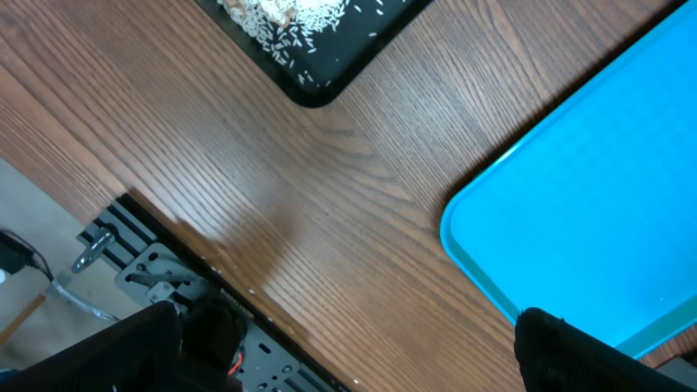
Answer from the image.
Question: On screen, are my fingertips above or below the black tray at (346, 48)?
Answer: below

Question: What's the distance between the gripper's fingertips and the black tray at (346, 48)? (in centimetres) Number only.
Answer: 26.2

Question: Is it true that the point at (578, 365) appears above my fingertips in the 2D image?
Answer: no

